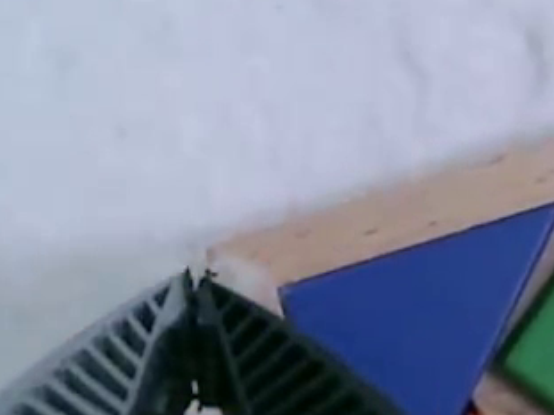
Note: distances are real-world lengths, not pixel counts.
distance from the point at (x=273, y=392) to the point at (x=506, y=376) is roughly 0.05 m
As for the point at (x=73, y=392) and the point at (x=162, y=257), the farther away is the point at (x=162, y=257).
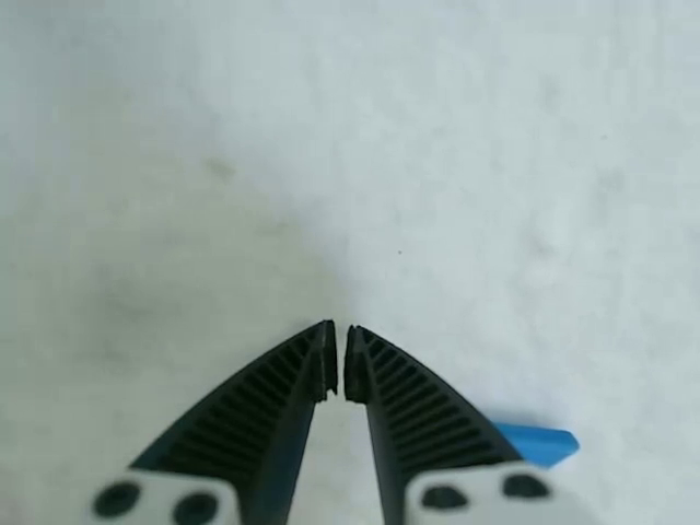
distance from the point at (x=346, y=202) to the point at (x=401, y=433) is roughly 0.06 m
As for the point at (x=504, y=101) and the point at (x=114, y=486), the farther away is the point at (x=504, y=101).
